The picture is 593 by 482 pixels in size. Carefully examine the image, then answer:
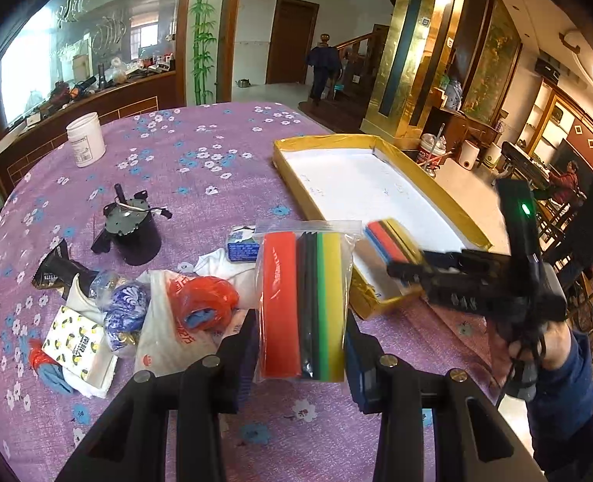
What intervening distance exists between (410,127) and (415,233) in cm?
211.2

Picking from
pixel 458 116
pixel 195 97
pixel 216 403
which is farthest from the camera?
pixel 458 116

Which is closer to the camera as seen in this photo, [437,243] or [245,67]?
[437,243]

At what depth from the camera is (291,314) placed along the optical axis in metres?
0.110

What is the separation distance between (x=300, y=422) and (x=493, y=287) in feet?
0.598

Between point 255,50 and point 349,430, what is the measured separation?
508.9 cm

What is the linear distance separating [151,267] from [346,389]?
0.779 feet

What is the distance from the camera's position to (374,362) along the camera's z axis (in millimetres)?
79

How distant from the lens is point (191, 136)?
18.18 inches

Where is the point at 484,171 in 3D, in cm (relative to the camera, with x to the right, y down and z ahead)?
(322.1, -125.7, 302.2)

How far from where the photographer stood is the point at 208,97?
45.36 inches

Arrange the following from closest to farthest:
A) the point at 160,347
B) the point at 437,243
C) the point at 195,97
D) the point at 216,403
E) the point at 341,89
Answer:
the point at 216,403 → the point at 160,347 → the point at 437,243 → the point at 195,97 → the point at 341,89

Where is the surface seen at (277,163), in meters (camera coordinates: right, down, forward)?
(-0.032, -0.128, 0.378)

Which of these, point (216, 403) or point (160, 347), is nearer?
point (216, 403)

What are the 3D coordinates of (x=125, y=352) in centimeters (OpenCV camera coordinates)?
(-13.1, 8.2, 13.2)

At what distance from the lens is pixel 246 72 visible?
12.132ft

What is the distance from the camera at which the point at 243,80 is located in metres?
3.773

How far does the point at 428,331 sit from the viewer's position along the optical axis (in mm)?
214

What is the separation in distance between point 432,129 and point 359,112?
92.3 centimetres

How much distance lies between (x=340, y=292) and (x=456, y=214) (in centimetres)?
30.5

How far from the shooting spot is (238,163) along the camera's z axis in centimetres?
39.5

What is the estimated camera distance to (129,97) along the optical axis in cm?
76.7

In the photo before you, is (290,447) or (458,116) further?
(458,116)
